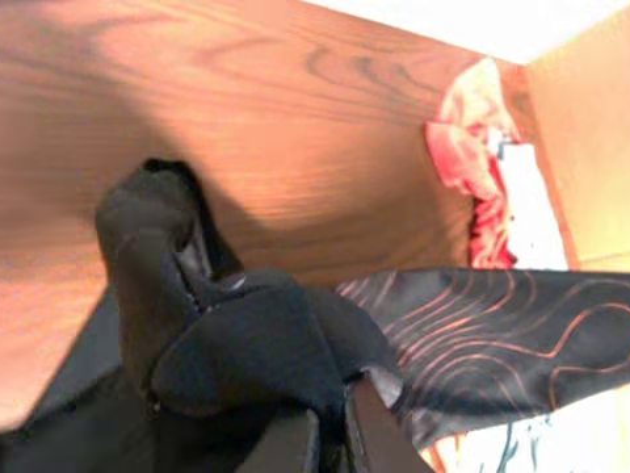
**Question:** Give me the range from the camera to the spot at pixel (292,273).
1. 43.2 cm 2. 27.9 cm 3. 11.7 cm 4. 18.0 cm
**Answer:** 1

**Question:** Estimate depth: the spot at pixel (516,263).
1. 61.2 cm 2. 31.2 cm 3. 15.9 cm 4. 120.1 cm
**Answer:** 1

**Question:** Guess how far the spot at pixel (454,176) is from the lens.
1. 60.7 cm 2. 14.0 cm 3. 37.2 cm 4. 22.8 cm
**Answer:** 1

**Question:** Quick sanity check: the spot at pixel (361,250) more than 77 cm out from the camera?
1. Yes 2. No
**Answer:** 2

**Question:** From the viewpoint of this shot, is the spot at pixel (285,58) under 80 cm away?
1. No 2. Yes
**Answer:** 2

